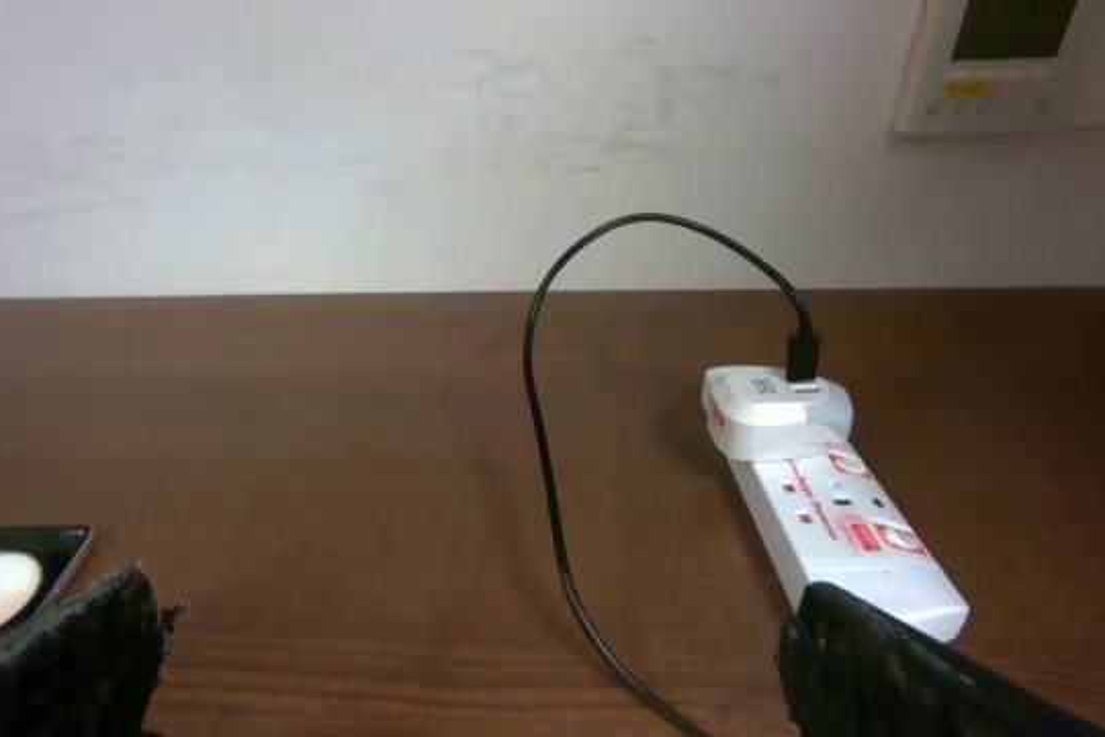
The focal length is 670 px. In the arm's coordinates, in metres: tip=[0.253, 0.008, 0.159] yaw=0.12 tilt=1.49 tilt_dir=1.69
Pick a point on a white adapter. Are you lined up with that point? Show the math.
White adapter: at (772, 400)
Going straight down, the gripper lands: below the picture
Error right in the picture ≈ 0.150 m
Error up in the picture ≈ 0.233 m
Picture right, in the arm's axes = (cos(yaw), sin(yaw)) = (cos(0.12), sin(0.12)) = (0.993, 0.120)
Picture up, in the arm's axes = (-sin(yaw), cos(yaw)) = (-0.120, 0.993)
Move = error right × picture right + error up × picture up = 0.150 × (0.993, 0.120) + 0.233 × (-0.120, 0.993) = (0.121, 0.249) m
Target = tip + move = (0.253, 0.008) + (0.121, 0.249) = (0.374, 0.257) m
Distance to move = √(0.121² + 0.249²) = 0.277 m
Lined up (within 0.02 m)? 0.277 ≥ 0.02, so no
